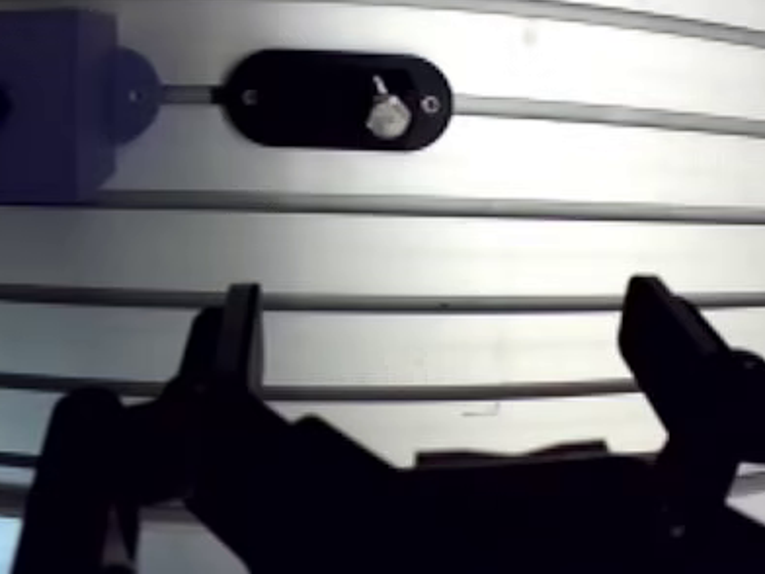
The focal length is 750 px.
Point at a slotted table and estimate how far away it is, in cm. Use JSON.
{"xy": [467, 250], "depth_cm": 36.7}
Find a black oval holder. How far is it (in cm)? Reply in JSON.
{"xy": [336, 96], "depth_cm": 33.7}
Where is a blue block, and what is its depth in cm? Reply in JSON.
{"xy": [8, 104], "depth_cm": 27.3}
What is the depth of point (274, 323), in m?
0.37
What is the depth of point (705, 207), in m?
0.38
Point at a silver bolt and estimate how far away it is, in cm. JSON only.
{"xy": [383, 116], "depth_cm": 29.7}
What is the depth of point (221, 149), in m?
0.35
